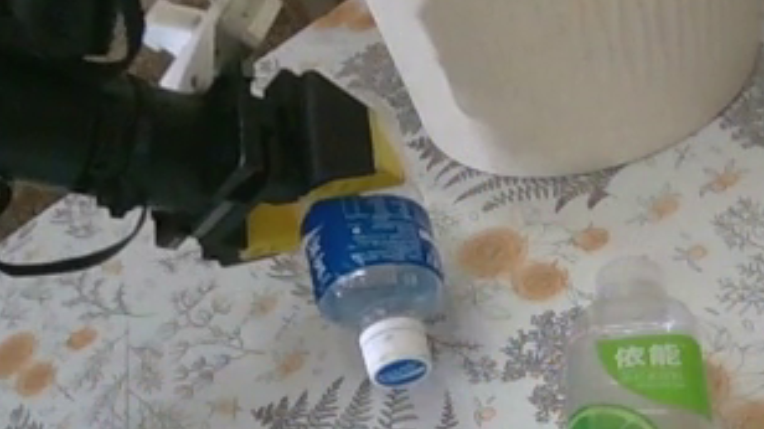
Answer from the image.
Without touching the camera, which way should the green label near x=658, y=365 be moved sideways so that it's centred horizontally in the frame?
left

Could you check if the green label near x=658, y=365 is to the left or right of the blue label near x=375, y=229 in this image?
right

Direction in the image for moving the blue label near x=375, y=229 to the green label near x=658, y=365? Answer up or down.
down

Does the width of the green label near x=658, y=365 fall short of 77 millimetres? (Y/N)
Y

